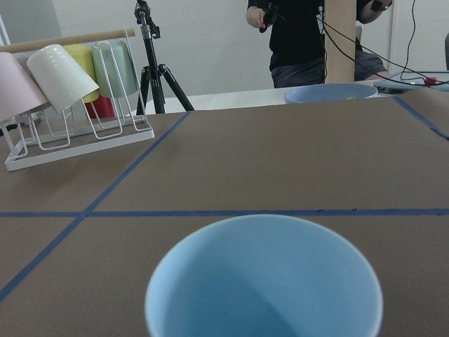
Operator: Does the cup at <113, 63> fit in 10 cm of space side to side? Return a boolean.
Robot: true
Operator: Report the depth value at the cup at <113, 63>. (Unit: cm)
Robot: 53.0
